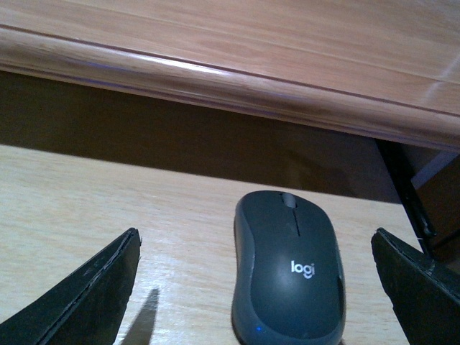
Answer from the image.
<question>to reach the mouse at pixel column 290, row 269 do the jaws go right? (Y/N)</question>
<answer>Y.</answer>
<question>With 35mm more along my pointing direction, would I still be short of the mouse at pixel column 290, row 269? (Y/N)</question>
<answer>N.</answer>
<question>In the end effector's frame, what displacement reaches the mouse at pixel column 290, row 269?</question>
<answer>Right 19mm, down 32mm, forward 15mm.</answer>
